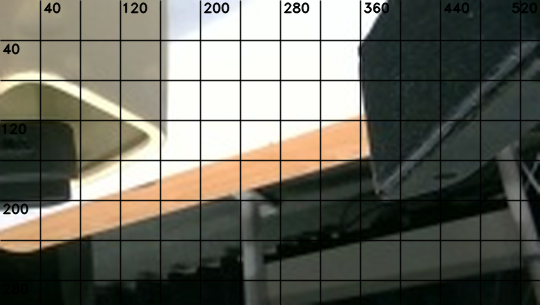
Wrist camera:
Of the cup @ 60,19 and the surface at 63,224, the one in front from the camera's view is the cup @ 60,19.
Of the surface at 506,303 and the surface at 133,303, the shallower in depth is the surface at 506,303.
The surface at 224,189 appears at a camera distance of 0.6 metres.
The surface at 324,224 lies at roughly 2.4 metres from the camera.
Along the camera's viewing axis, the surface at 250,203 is 2.0 metres out.
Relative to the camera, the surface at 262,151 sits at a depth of 0.6 metres.
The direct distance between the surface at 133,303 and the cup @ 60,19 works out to 2.6 metres.
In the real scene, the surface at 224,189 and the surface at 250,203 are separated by 1.4 metres, point to point.
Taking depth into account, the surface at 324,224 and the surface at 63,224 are 1.8 metres apart.
